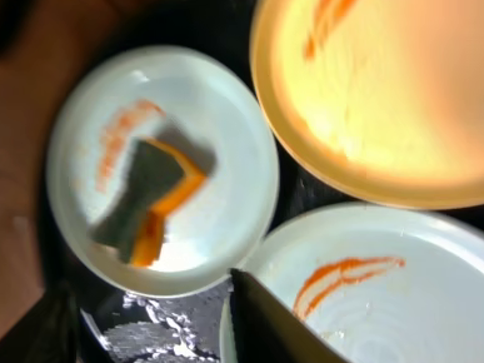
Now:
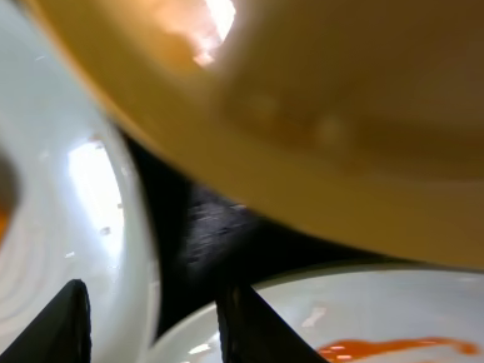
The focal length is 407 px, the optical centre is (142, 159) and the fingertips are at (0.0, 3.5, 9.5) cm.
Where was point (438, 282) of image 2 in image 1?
[401, 222]
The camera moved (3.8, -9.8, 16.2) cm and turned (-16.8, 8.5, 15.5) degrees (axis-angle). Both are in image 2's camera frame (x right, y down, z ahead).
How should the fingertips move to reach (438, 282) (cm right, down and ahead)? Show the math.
Match in image 1: (401, 222)
Lens distortion: small
Corrected for the turn = (401, 222) rotated by (16.8, -8.5, -15.5) degrees = (319, 43)
Disparity in y = 43 - 282 = -239 px
Pixels from centre = 43 - 159 = -116 px
Depth = (focal length * move down - pixels from centre * move ahead) / disparity = (407 * (-9.8) - (-116) * 16.2) / (-239) = (-3988.6 - (-1879.2)) / (-239) = -2109.4 / (-239) = 8.8 cm
Right of the camera = (x - centre x) * depth / focal length = (438 - 142) * 8.8 / 407 = 6.4 cm
Down from the camera = (y - centre y) * depth / focal length = (282 - 159) * 8.8 / 407 = 2.7 cm
Offset = (right, down, depth) - fingertips = (6.4, 2.7, 8.8) - (0.0, 3.5, 9.5) = (6.4, -0.8, -0.7) cm
Between the fingers? no
